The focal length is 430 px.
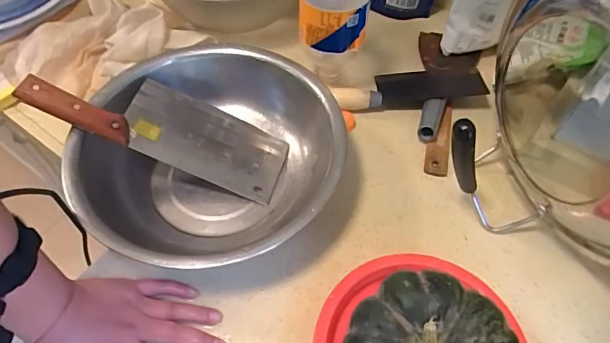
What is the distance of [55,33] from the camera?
608 millimetres

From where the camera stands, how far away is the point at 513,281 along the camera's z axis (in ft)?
1.51

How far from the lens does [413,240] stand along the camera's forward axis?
18.86 inches

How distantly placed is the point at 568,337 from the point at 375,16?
0.54 meters

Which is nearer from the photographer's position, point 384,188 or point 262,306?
point 262,306

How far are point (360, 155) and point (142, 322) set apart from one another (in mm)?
311

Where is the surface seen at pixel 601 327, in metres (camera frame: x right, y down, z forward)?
(0.296, 0.156, 0.428)

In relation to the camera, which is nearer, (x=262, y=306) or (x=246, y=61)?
(x=262, y=306)

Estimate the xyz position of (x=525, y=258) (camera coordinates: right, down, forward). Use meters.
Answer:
(0.243, 0.096, 0.472)

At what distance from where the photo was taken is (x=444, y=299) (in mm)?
306

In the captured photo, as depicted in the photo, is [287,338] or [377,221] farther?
[377,221]

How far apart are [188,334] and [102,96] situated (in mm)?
285

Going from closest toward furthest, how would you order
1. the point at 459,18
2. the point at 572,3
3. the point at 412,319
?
1. the point at 412,319
2. the point at 572,3
3. the point at 459,18

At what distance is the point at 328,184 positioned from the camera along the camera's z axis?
0.43 meters

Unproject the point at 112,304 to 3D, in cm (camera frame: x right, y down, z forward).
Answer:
(-18.0, 12.5, 40.1)

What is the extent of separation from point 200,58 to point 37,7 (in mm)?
304

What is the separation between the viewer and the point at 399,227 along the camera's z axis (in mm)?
491

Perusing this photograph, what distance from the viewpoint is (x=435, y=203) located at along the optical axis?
508 millimetres

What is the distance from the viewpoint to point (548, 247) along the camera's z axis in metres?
0.48

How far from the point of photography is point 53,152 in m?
0.55

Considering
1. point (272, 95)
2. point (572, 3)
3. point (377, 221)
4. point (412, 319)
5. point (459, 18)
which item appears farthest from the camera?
point (459, 18)

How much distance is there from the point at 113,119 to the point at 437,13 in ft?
1.80

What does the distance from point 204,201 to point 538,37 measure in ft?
1.75
